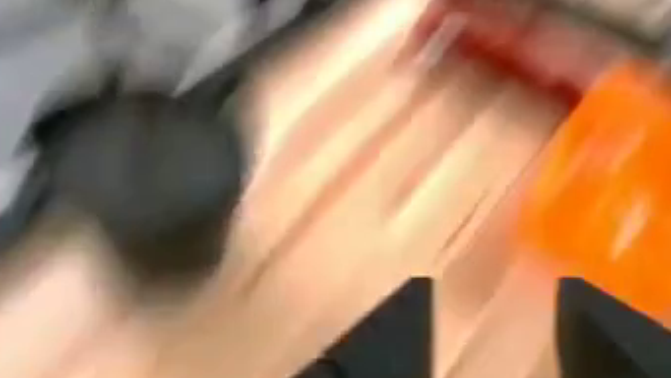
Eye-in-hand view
How far does the camera sit from point [99, 170]? Use millimeters. -> Estimated at 380 millimeters.
Is point [518, 2] farther from the camera than point [455, 266]? Reply YES or NO. -> YES.
Compare the depth of point [260, 331] and point [280, 40]; which is closer to the camera? -> Looks like point [260, 331].
